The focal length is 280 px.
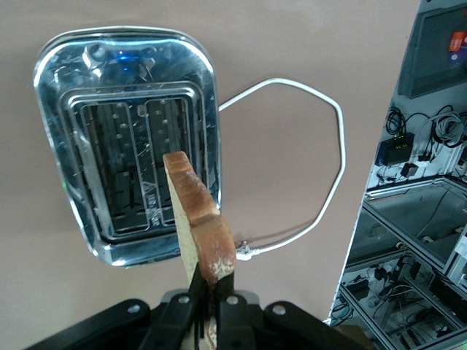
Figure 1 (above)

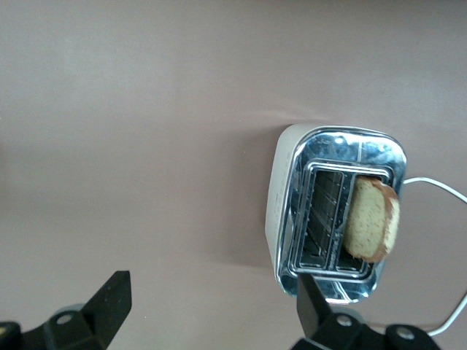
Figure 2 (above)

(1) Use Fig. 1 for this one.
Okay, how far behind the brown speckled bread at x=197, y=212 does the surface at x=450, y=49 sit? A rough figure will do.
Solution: About 1187mm.
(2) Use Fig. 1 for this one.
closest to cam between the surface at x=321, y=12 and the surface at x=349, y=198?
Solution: The surface at x=321, y=12.
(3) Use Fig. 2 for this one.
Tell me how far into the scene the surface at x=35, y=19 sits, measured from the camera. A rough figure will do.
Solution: About 494mm.
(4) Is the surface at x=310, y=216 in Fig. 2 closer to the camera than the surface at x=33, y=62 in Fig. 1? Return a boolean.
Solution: False
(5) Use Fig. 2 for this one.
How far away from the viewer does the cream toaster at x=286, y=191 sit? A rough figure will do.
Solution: About 378mm.
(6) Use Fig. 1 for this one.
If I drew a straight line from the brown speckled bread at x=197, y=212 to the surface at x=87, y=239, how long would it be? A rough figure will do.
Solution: About 211mm.
